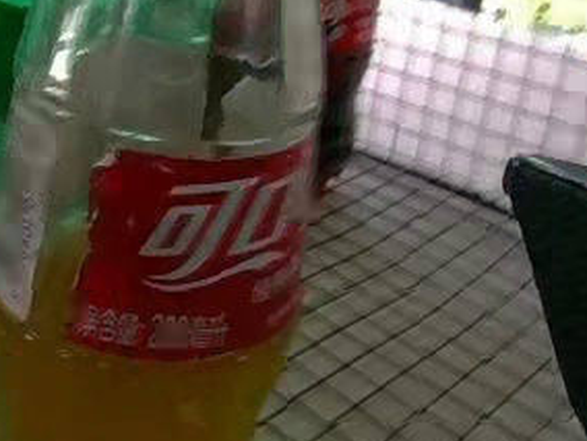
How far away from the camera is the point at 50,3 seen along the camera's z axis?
0.410ft

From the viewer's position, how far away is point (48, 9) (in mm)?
126

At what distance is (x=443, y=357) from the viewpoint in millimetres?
292

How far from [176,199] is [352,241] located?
0.231 metres

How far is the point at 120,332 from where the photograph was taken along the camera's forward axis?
130mm

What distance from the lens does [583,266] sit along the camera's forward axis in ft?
0.299

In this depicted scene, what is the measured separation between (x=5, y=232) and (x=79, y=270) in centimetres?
1.7

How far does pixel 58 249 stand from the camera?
0.127m

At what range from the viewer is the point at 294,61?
0.422ft

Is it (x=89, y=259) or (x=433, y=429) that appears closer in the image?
(x=89, y=259)

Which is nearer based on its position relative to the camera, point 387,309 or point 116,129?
point 116,129

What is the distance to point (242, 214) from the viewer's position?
0.128 meters

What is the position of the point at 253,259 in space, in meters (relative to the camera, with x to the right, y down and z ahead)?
(-0.007, 0.006, 0.133)

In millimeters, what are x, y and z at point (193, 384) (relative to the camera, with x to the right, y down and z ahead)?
(-17, 27, 138)

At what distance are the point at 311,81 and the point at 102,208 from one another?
4.0cm

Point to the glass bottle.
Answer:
(156, 189)
